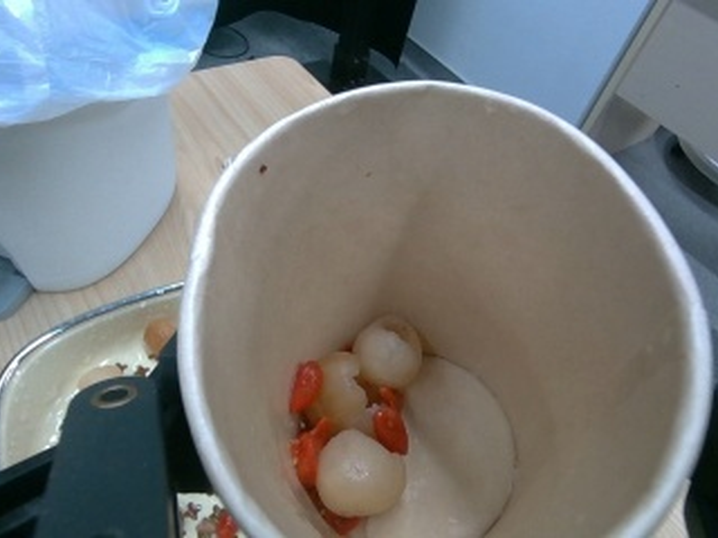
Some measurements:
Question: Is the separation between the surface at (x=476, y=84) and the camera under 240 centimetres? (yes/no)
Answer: yes

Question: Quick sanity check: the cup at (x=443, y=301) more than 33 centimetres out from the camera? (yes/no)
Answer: no

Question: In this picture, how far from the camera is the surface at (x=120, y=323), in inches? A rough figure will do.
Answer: 10 inches

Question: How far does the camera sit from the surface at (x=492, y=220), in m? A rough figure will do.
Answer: 0.11 metres

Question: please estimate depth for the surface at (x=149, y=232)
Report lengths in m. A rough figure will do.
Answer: 0.43 metres

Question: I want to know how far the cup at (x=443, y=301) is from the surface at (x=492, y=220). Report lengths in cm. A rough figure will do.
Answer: 4 centimetres

